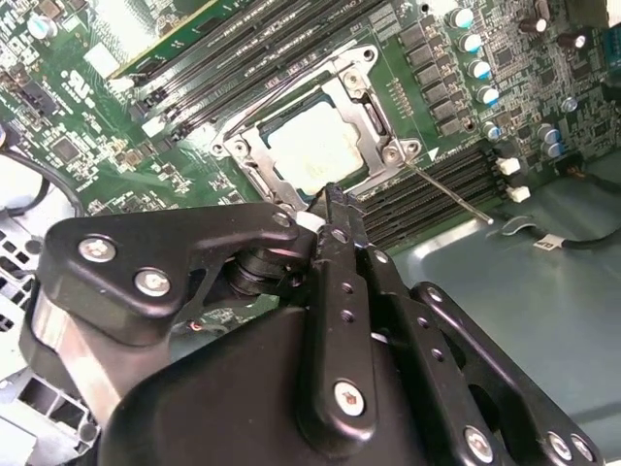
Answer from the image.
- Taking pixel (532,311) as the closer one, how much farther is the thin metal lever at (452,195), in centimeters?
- 5 centimeters.
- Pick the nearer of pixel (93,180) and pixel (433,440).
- Pixel (433,440).
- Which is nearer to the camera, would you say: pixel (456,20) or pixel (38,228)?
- Pixel (456,20).
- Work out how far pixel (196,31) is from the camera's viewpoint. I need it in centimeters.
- 17 centimeters.
